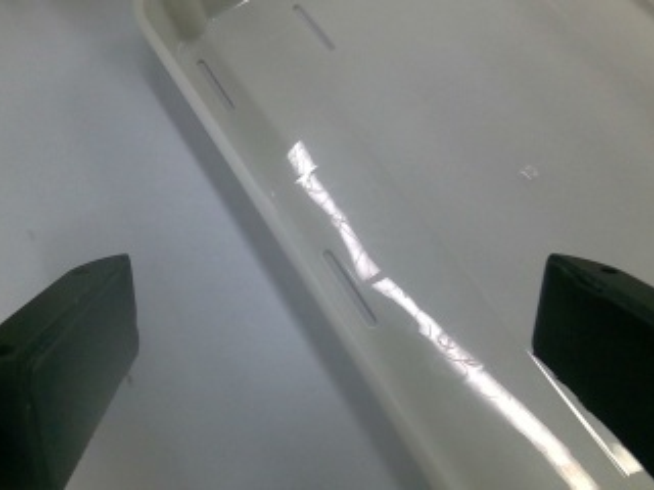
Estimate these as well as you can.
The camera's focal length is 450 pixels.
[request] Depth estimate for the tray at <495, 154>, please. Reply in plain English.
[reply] Seen from the camera, the tray at <495, 154> lies at a depth of 191 mm.
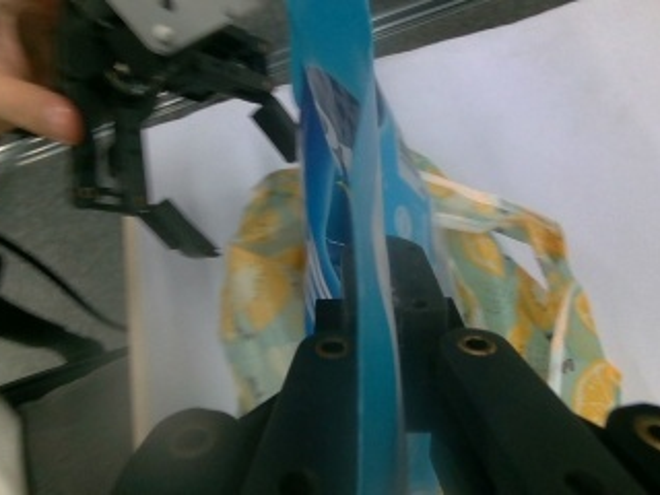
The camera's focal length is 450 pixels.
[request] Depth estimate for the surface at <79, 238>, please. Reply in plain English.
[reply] Seen from the camera, the surface at <79, 238> lies at a depth of 1226 mm.
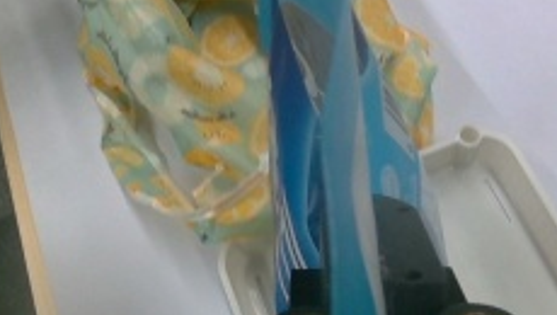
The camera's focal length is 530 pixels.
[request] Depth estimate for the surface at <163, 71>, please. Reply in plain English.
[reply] Seen from the camera, the surface at <163, 71> lies at a depth of 333 mm.
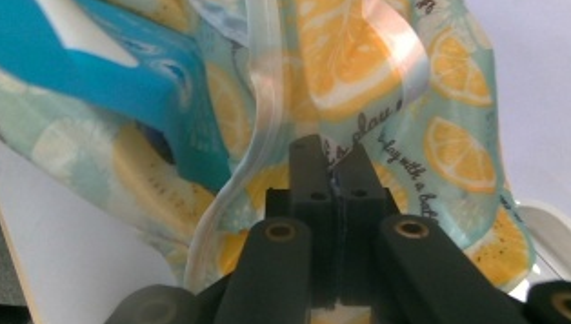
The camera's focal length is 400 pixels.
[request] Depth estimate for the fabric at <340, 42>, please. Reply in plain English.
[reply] Seen from the camera, the fabric at <340, 42> lies at a depth of 106 mm.
